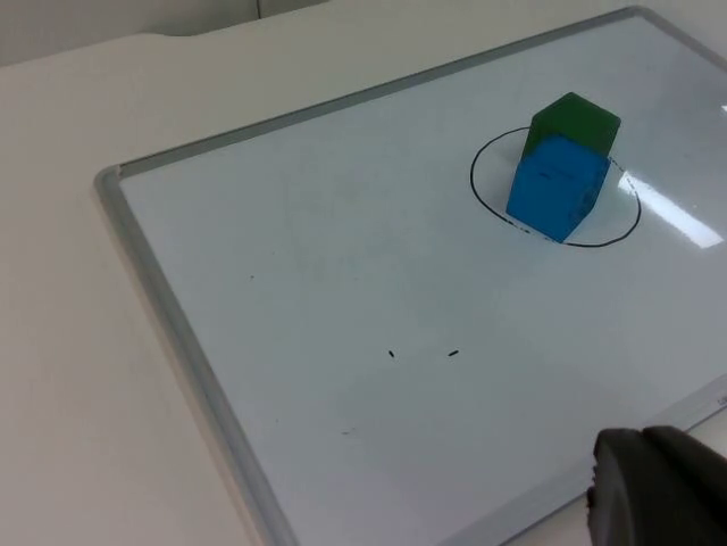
### If the blue cube at 559,179 were slid straight up to the top edge of the photo, would it still be in the right half?
A) no B) yes
B) yes

### To drag the drawn circle toward the middle of the image, which side of it do you hold, right or left?
A) right B) left
B) left

### As a diptych made by cutting this image in two, which panel shows the drawn circle, right or left?
A) left B) right
B) right

